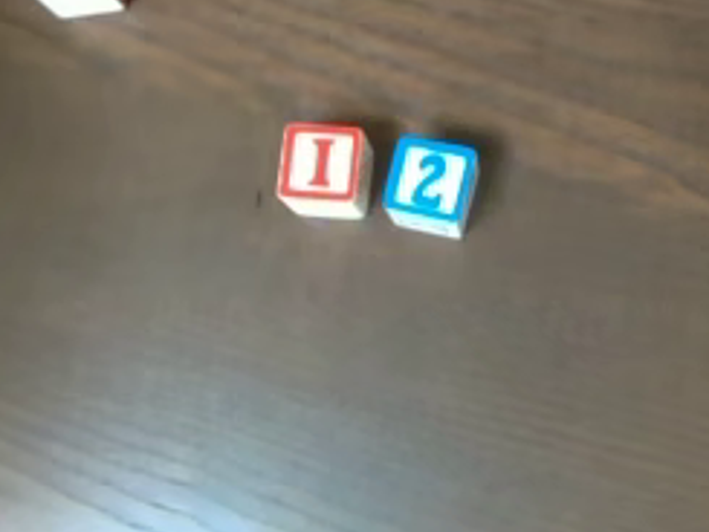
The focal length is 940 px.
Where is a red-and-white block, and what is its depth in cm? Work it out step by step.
Location: (322, 189)
Opposite edges: (279, 168), (371, 174)
Size in the image = √((371 − 279)² + (174 − 168)²) = 92 px
Real size ≈ 3.5 cm
Depth = focal length × real size / size in the image = 940 × 3.5 / 92 = 35.8 cm
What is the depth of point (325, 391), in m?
0.37
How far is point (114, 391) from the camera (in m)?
0.38
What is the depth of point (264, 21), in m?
0.40
